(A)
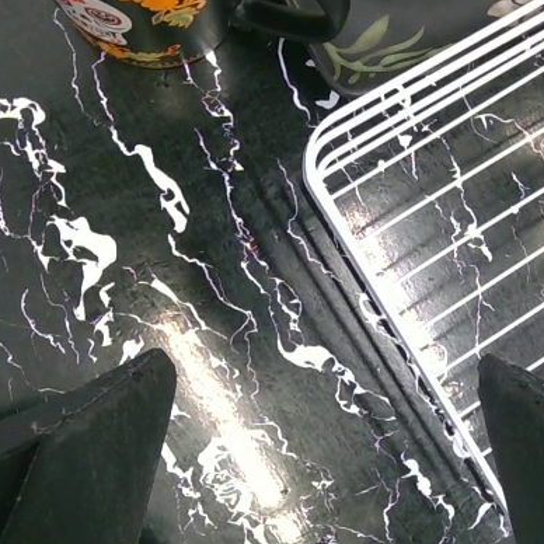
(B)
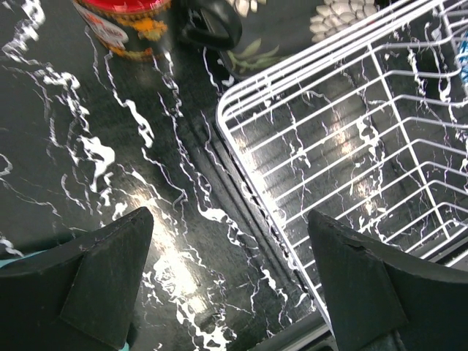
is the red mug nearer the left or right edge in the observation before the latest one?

left

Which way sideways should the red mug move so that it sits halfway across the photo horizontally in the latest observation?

right

